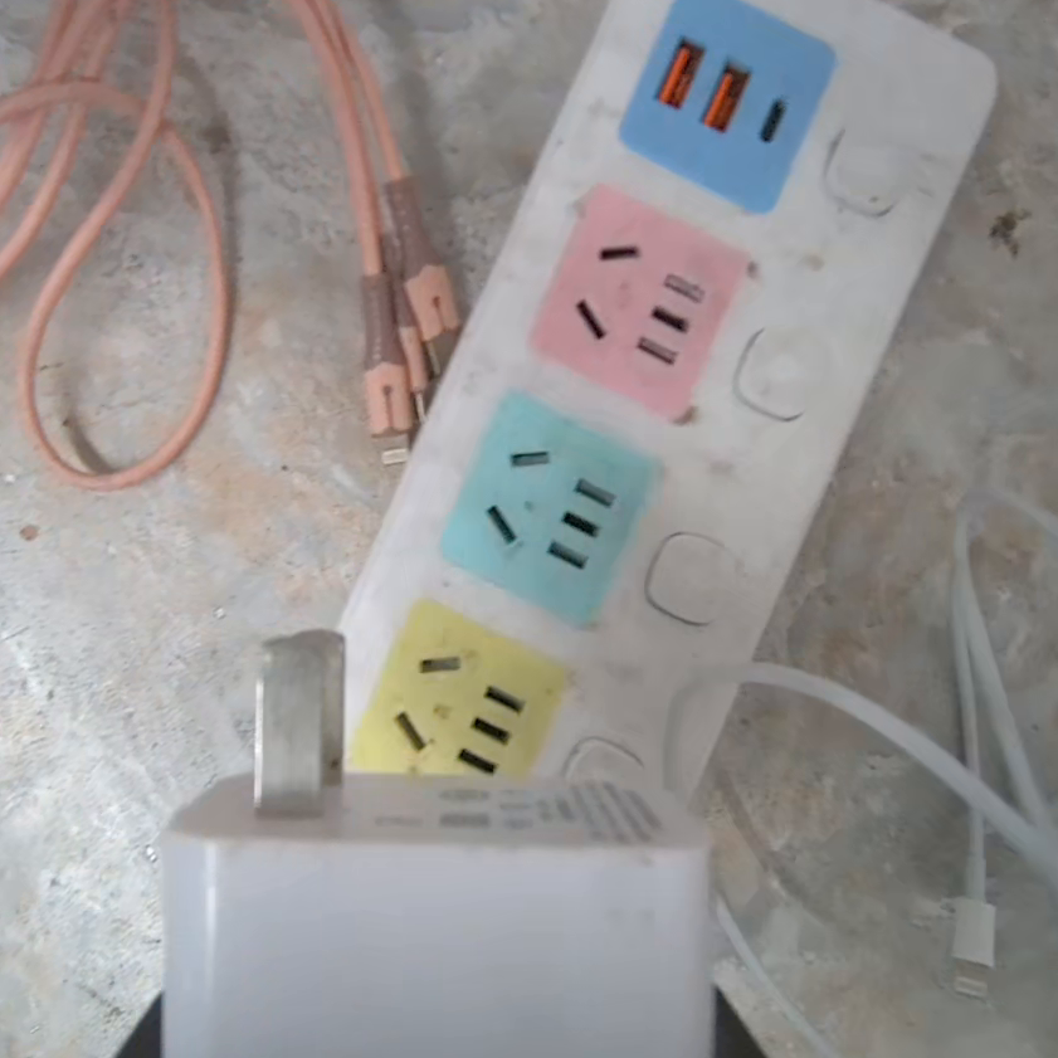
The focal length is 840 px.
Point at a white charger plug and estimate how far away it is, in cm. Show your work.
Position in the image: (424, 998)
Endpoints: (164, 941), (712, 945)
Apparent span = √((712 - 164)² + (945 - 941)²) = 548 px
Real span ≈ 4.7 cm
Distance = focal length · real span / apparent span = 840 · 4.7 / 548 = 7.2 cm
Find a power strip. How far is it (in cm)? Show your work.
Position in the image: (883, 266)
Endpoints: (473, 315), (834, 471)
Apparent span = √((834 - 473)² + (471 - 315)²) = 393 px
Real span ≈ 7.8 cm
Distance = focal length · real span / apparent span = 840 · 7.8 / 393 = 16.7 cm
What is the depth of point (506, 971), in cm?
7.1
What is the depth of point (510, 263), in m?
0.17
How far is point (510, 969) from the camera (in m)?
0.07
